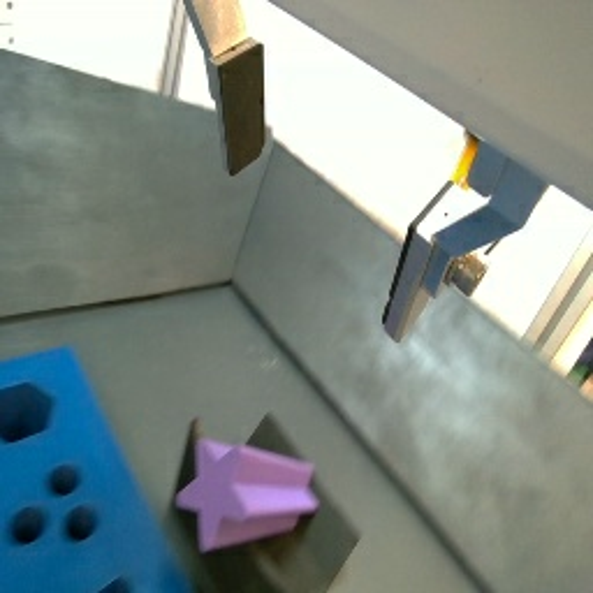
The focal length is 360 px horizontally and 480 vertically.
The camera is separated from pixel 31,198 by 37.2 centimetres.
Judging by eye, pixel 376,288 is 50.7 centimetres from the camera.
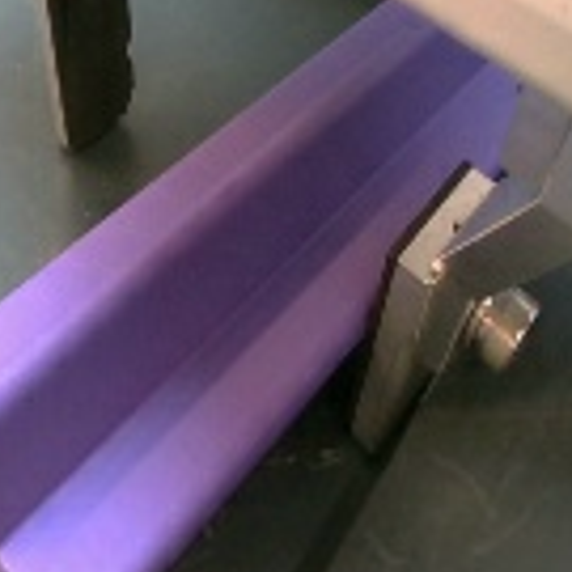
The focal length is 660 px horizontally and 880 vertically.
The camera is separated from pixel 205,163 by 11.5 centimetres.
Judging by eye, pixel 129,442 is 9.6 centimetres from the camera.
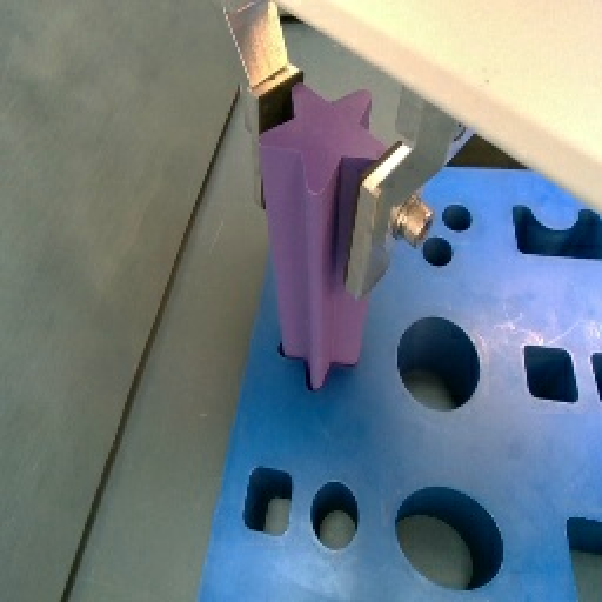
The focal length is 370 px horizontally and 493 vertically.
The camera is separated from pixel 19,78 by 26.1 centimetres.
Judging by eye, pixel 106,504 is 23.8 centimetres from the camera.
